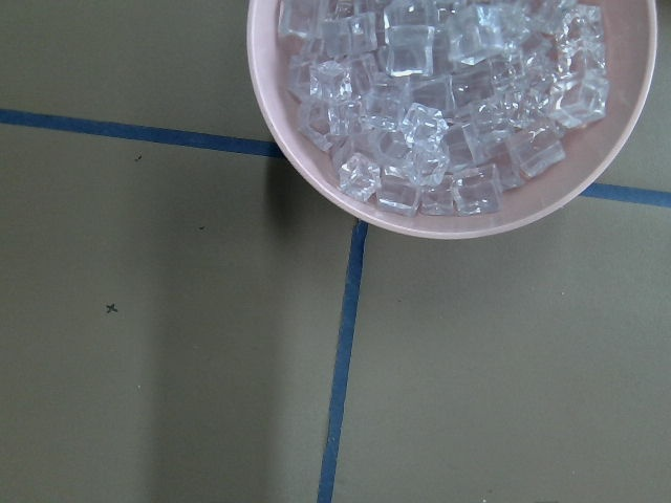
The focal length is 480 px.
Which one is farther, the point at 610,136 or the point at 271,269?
the point at 271,269

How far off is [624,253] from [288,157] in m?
0.246

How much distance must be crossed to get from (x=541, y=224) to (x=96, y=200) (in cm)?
31.2

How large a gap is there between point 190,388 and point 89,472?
0.316 ft

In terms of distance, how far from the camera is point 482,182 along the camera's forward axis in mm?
278

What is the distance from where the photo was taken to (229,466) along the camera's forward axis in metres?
0.346

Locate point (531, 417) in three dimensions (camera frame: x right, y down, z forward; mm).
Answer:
(137, 118, 341)

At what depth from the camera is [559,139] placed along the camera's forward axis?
273 millimetres

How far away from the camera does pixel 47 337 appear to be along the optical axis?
13.60 inches

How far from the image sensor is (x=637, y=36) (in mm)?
255

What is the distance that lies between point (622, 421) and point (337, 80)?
0.996 ft

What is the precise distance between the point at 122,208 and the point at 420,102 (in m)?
0.217

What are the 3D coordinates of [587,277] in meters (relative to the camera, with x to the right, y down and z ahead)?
(0.175, 0.019, 0.337)

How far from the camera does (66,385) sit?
13.63 inches

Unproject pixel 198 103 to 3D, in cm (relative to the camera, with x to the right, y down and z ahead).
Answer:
(-9.6, -10.2, 33.8)

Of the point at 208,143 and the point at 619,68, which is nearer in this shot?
the point at 619,68

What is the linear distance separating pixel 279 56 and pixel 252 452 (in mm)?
265

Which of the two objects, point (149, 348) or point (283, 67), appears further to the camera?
point (149, 348)

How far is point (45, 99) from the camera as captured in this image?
1.115ft

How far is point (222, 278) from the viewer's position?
34.2cm

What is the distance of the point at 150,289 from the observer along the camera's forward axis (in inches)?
13.51
